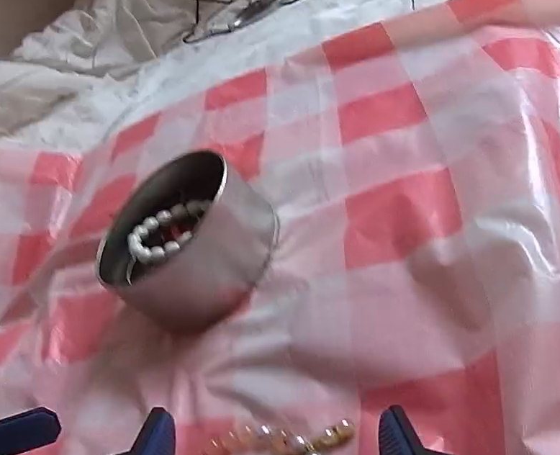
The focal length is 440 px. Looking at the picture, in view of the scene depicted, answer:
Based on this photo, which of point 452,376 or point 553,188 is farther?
point 553,188

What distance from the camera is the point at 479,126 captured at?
21.1cm

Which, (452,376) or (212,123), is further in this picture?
(212,123)

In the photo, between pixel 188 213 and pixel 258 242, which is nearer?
pixel 258 242

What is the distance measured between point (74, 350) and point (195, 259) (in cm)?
13.0

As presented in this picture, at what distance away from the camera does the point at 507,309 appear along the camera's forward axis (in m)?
0.132

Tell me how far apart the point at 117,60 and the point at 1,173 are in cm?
38.7

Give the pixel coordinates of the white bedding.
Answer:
(347,3)

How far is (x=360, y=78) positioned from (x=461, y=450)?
0.277m

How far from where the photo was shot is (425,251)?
171mm

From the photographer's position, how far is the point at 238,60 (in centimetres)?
46.9

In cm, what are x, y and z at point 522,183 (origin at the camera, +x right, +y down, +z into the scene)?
(10.0, -2.2, 16.5)

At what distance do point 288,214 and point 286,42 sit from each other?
0.861ft

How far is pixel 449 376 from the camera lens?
132 millimetres

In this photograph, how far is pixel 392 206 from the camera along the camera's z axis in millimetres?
206

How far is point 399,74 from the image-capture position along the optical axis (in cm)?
30.2

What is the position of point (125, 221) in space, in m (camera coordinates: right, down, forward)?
(-0.099, -0.006, 0.275)

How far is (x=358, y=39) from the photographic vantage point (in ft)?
1.155
